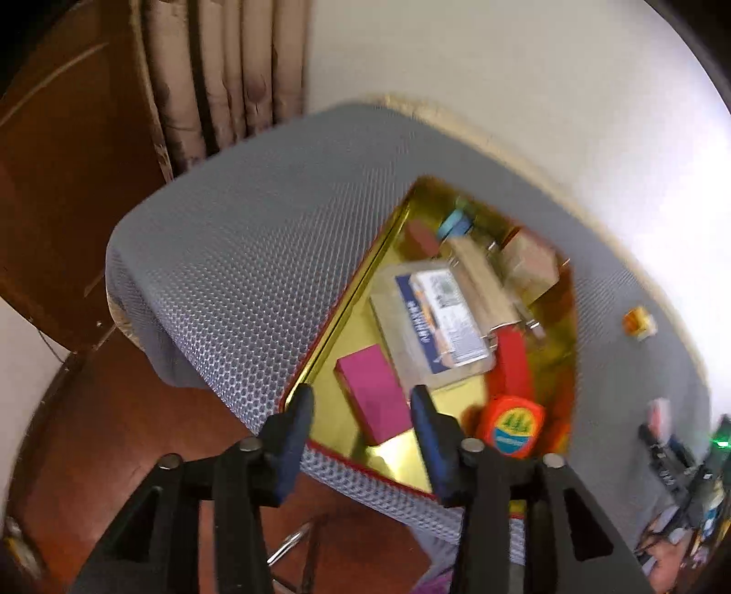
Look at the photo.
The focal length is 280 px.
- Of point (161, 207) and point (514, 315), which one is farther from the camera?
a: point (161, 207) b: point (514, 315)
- a: point (161, 207)
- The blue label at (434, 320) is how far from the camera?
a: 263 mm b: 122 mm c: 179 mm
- c: 179 mm
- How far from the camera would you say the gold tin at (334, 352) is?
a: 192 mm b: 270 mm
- a: 192 mm
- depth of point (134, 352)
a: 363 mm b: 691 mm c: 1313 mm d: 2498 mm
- b: 691 mm
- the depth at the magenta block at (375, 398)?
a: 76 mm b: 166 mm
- b: 166 mm
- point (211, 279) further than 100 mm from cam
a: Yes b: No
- a: Yes
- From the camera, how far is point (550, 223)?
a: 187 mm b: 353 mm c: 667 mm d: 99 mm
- b: 353 mm
